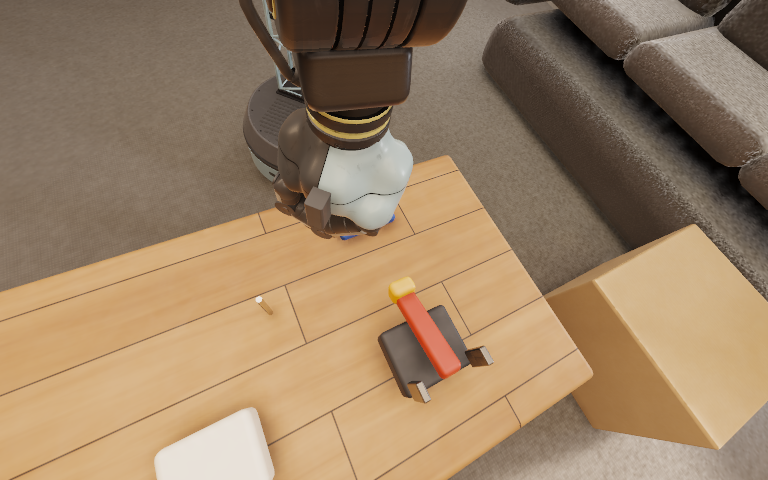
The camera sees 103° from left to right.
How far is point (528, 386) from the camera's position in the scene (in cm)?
58.2

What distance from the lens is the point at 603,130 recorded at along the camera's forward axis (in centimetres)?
164.0

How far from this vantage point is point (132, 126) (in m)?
1.597

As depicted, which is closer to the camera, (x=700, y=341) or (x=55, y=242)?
(x=700, y=341)

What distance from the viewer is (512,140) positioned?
1.980 meters

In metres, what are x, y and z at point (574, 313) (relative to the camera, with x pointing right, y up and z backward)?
(0.737, -0.284, -1.180)

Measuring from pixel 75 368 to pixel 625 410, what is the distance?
1577 millimetres

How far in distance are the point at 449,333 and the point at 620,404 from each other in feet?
3.525

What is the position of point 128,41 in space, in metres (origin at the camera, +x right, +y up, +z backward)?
(-1.543, 1.199, -1.842)

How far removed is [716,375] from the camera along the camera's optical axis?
38.44 inches

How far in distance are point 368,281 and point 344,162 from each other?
42.9 cm

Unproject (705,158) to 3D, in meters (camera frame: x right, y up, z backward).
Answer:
(1.713, 0.434, -1.625)

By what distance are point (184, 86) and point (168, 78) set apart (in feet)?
0.360

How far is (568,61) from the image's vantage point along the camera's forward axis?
1.817 metres

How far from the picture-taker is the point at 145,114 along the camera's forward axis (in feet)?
5.382

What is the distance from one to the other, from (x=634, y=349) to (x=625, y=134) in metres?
1.189

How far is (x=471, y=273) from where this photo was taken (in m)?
0.665

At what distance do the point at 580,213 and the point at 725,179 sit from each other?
663mm

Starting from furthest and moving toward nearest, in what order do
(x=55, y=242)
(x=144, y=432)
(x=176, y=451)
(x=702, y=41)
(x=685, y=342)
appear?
1. (x=702, y=41)
2. (x=55, y=242)
3. (x=685, y=342)
4. (x=144, y=432)
5. (x=176, y=451)

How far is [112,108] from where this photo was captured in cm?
162.5

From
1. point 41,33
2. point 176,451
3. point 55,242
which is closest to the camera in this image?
point 176,451

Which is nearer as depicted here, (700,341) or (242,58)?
(700,341)

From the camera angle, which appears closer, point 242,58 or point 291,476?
point 291,476
